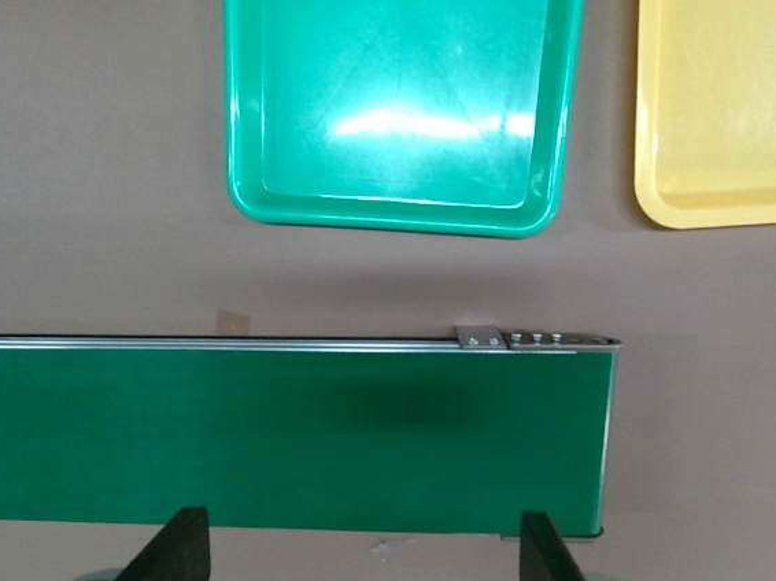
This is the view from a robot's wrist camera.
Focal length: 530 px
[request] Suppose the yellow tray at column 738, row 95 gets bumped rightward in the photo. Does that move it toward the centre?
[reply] no
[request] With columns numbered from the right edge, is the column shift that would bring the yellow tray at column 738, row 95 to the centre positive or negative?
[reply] positive
